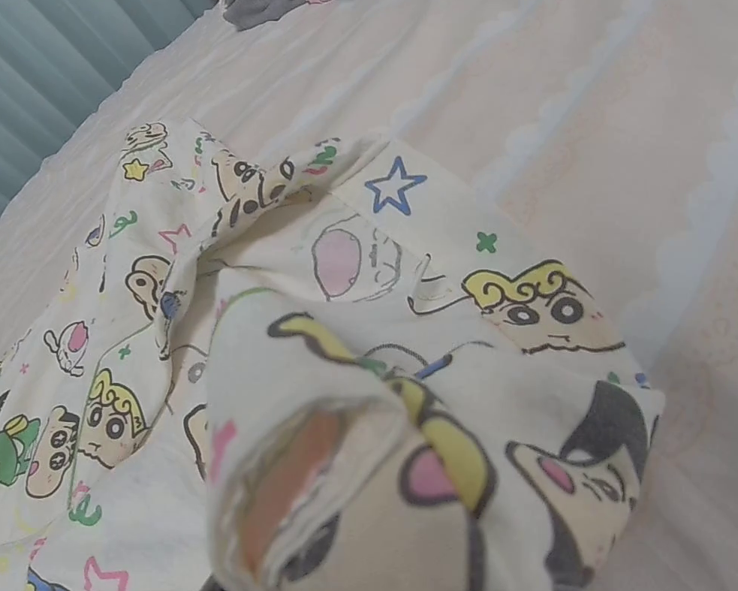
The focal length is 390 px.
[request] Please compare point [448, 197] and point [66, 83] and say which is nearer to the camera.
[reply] Point [448, 197].
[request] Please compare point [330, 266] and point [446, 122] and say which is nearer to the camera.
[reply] Point [330, 266].
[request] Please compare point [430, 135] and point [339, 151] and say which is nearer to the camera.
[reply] Point [339, 151].
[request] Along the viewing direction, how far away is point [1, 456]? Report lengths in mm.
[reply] 167 millimeters.
